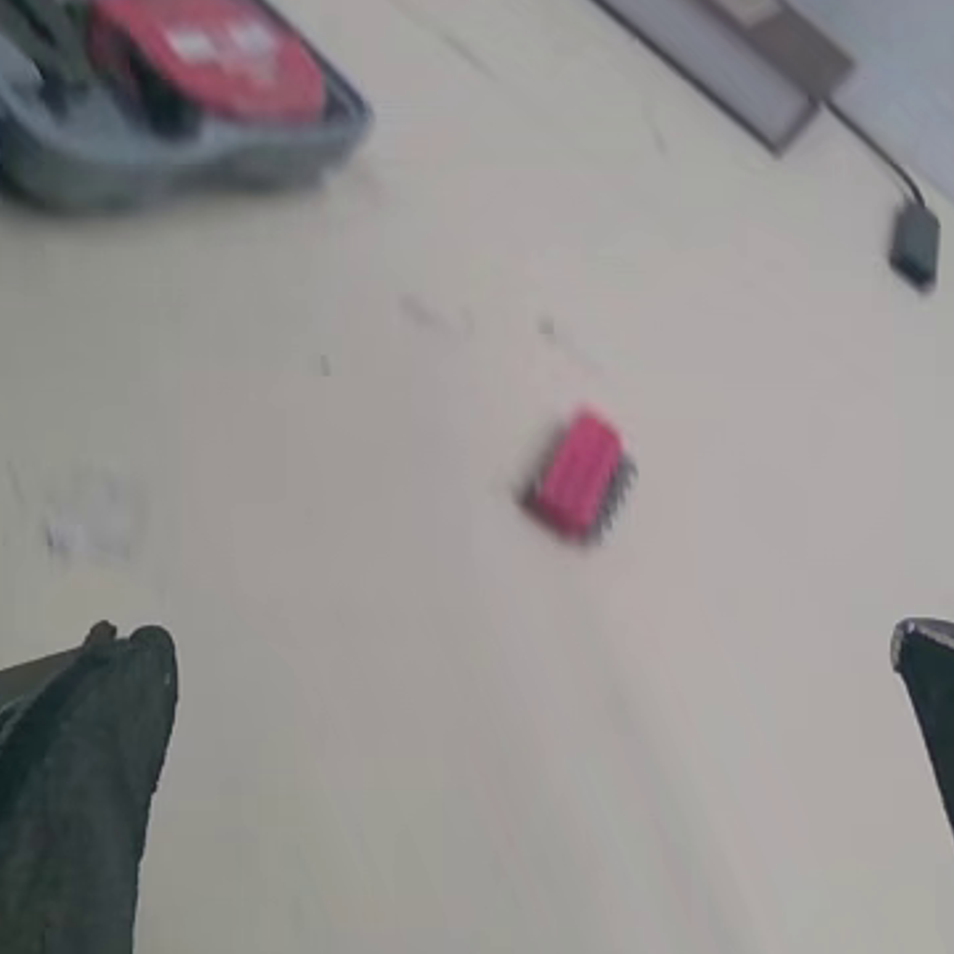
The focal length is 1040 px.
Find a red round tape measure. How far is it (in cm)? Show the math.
Position in the image: (200, 41)
Opposite edges: (88, 6), (323, 89)
Apparent span = √((323 - 88)² + (89 - 6)²) = 249 px
Real span ≈ 6.6 cm
Distance from the camera = focal length · real span / apparent span = 1040 · 6.6 / 249 = 27.6 cm
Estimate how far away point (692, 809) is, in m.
0.234
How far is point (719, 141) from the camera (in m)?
0.559
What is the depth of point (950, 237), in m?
0.685
